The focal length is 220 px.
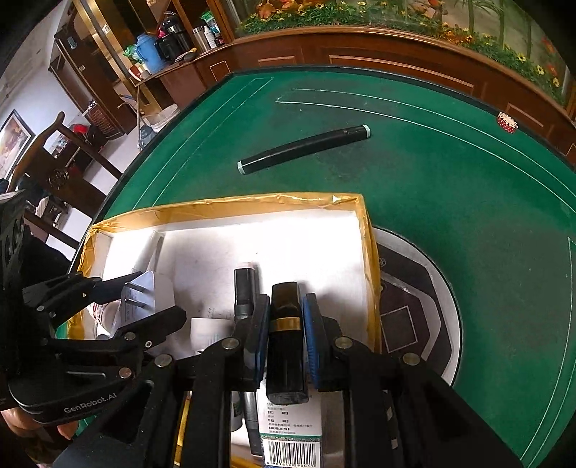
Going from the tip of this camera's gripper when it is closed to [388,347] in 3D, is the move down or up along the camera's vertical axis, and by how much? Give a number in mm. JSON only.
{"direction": "down", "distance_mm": 35}

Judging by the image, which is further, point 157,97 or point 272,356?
point 157,97

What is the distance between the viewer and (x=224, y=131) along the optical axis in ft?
0.92

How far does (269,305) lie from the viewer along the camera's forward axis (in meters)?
0.12

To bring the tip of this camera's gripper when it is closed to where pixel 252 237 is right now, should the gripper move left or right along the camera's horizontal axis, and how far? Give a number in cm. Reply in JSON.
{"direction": "left", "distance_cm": 2.8}

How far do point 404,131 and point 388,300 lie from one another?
0.19m

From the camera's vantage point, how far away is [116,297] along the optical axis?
138mm

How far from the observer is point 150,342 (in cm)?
10.4

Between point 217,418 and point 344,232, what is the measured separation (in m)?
0.13

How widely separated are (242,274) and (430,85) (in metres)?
0.39

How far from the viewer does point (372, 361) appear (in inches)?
2.58

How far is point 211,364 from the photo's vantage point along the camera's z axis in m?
0.06

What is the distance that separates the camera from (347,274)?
0.14m

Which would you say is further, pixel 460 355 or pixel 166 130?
pixel 166 130

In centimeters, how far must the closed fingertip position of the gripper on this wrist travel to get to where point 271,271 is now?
3.1

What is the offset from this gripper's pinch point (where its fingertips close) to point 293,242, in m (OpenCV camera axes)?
(0.003, -0.036, 0.025)

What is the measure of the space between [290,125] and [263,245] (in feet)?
0.57

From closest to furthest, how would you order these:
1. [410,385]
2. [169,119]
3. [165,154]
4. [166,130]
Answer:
1. [410,385]
2. [165,154]
3. [166,130]
4. [169,119]

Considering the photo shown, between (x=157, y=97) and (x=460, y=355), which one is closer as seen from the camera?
(x=460, y=355)

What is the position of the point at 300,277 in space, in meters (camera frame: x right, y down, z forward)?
(0.009, 0.024, 0.146)

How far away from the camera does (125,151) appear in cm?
214.5

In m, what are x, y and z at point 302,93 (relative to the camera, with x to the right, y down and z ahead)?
(0.023, -0.229, 0.285)

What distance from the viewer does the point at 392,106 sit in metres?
0.23

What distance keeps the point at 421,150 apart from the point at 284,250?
181 mm

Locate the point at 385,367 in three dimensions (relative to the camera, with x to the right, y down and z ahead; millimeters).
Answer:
(36, 46, 66)

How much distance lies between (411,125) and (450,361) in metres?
0.25

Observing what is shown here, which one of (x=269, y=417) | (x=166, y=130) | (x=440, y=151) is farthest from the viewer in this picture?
(x=166, y=130)
